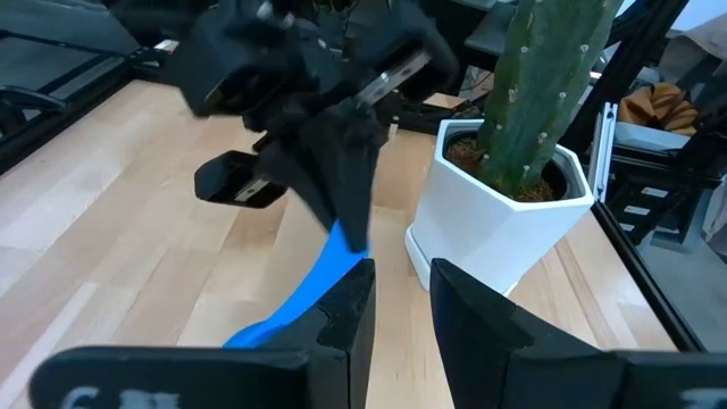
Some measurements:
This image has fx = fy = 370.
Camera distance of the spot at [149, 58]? 58.4 centimeters
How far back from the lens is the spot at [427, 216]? 34.3 centimeters
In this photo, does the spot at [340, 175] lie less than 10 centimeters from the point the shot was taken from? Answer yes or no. no
